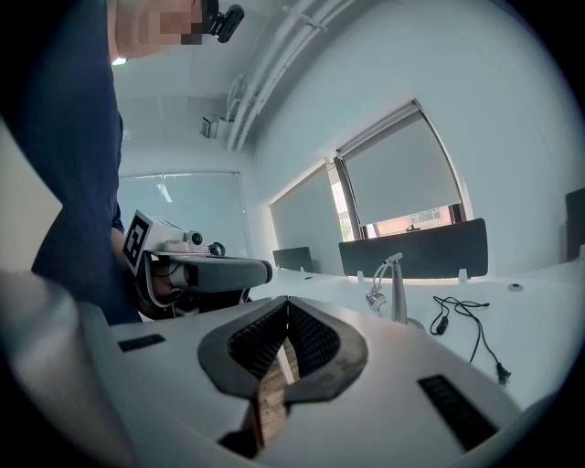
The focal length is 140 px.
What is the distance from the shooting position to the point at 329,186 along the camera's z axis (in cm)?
119.3

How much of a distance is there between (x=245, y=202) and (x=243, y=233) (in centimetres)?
49.0

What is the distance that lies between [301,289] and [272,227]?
146.1cm

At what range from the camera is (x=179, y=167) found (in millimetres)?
1606

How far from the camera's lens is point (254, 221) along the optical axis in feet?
6.906

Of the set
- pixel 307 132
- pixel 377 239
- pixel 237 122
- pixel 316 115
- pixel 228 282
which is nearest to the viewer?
pixel 228 282

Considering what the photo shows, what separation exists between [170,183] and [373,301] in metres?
2.488

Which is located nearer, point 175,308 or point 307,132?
point 175,308

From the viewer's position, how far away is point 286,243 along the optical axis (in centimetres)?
191.3

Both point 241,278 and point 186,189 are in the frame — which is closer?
point 241,278

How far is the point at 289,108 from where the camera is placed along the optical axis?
127.6 cm

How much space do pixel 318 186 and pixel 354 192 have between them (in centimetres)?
37.5

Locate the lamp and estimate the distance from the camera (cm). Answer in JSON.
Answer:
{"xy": [398, 291], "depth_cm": 27.7}

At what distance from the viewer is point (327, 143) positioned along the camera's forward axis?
3.222 feet

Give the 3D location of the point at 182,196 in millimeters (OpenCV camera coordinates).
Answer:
(-1550, -497, 1623)

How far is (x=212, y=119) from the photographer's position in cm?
159.3

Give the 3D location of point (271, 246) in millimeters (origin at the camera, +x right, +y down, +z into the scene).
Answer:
(-318, 226, 2165)

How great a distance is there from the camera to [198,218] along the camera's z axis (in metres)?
1.721
